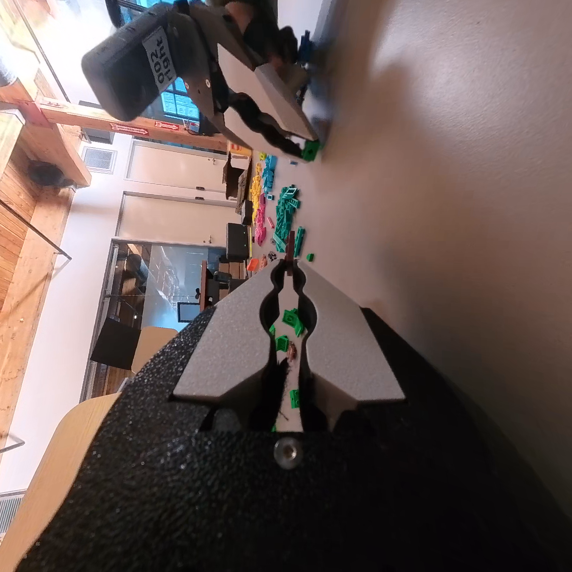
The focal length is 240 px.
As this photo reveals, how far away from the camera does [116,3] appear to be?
2.48m

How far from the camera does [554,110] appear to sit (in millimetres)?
62

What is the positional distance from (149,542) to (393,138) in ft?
0.52

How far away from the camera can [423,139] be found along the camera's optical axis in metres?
0.10

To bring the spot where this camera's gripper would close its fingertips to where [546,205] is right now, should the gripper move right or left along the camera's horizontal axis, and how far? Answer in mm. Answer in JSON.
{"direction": "right", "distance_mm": 68}

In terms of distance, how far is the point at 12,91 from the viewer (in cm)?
269.0

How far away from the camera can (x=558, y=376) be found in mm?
59

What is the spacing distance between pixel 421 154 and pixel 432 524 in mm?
120

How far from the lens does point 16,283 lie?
10.670ft

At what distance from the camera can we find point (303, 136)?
0.19 m

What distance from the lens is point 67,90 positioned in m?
3.66

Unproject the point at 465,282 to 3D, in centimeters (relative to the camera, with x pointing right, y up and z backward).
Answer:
(6.2, 0.1, -8.2)

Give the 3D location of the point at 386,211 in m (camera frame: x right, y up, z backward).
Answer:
(0.052, 0.038, -0.123)

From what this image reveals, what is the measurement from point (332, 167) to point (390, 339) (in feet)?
0.49

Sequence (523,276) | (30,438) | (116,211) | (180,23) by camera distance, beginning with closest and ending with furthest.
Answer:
(523,276) → (180,23) → (30,438) → (116,211)

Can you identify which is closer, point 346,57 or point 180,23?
point 346,57

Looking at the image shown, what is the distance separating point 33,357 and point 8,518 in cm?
168.7

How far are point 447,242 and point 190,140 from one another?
4.17m

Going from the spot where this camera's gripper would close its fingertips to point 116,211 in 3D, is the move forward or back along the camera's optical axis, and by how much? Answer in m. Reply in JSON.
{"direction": "forward", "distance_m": 3.918}

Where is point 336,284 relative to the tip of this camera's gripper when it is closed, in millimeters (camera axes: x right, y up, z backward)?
(36, -14, -19)

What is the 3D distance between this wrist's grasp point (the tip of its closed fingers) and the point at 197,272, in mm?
4330

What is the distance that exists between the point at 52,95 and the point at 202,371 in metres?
5.71

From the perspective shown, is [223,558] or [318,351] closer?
[223,558]

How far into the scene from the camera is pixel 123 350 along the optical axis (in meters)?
1.46

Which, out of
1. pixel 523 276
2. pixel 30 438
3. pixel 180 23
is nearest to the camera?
pixel 523 276

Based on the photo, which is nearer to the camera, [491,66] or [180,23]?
[491,66]

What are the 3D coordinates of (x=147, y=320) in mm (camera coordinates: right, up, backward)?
(-2163, -535, -3734)
